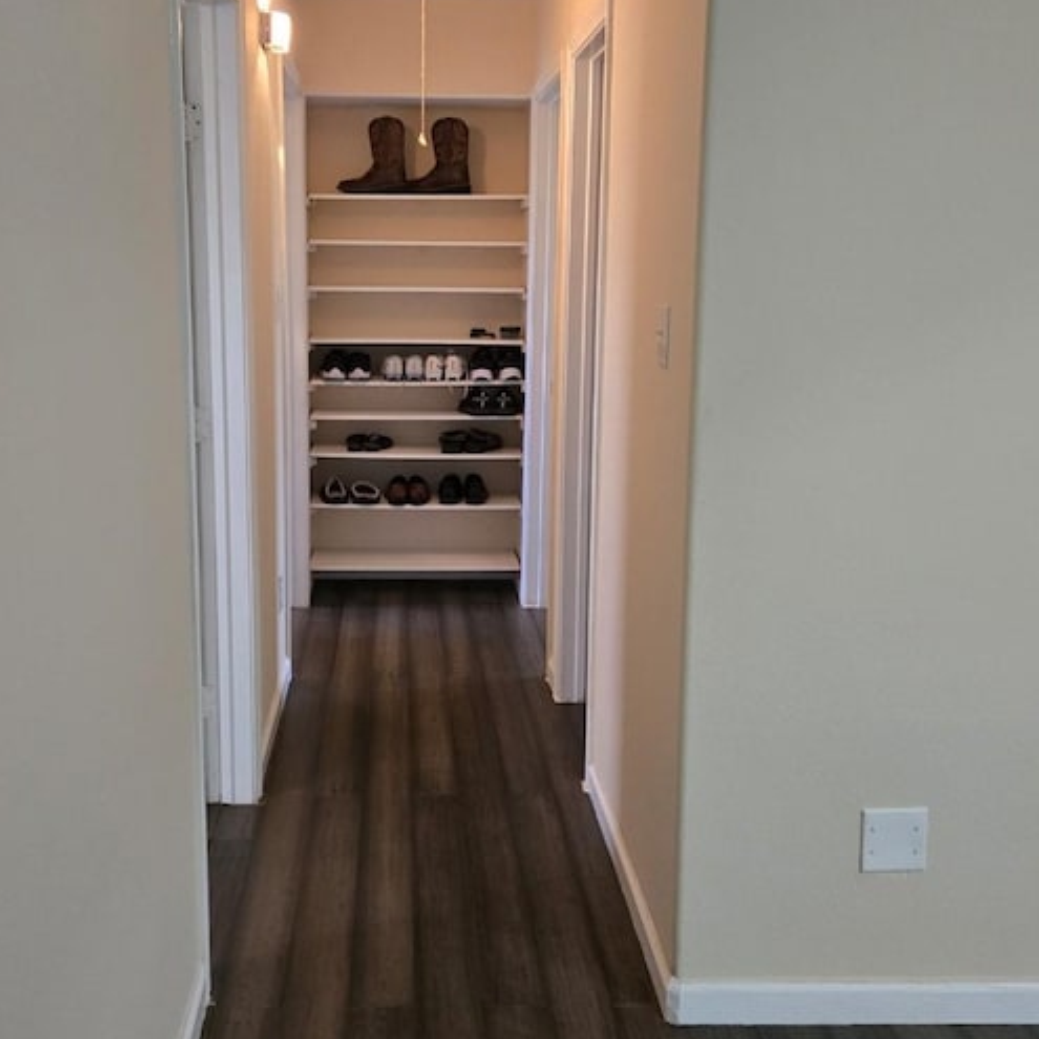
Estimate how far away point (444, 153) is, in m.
4.719
